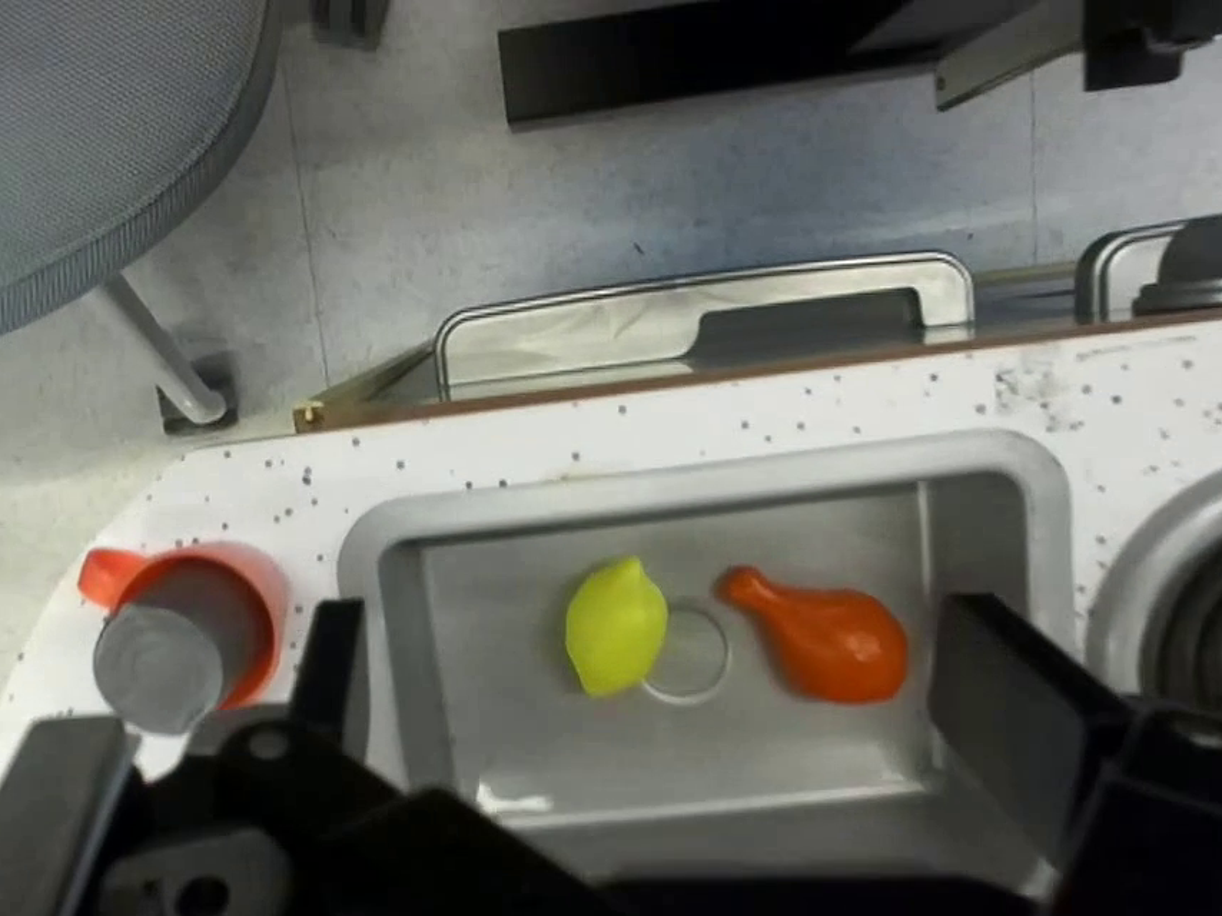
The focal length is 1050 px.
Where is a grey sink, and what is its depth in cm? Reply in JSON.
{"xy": [680, 766], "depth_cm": 44.2}
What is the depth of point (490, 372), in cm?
46.4
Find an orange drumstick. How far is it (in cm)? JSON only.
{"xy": [839, 643], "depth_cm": 39.8}
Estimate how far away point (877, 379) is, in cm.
34.3
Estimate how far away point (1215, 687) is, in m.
0.339
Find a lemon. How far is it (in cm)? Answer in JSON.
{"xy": [614, 624], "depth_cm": 39.7}
